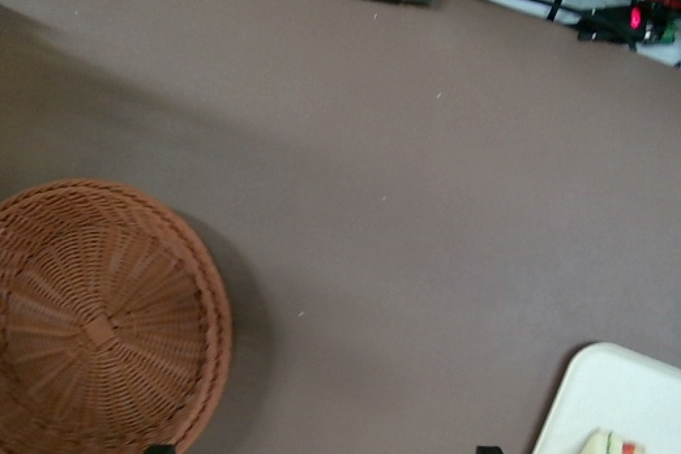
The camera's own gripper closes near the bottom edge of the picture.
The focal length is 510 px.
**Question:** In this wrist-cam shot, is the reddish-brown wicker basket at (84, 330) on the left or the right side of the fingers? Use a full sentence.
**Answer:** The side of the gripper that the reddish-brown wicker basket at (84, 330) is on is the left.

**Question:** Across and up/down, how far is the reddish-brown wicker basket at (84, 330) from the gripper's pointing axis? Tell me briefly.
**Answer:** Move the gripper 27.2cm left and 4.5cm down.

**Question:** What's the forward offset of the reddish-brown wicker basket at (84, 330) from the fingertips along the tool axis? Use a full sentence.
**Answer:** Depth-wise, along the approach, the reddish-brown wicker basket at (84, 330) lies in front of the fingers by 34.4cm.

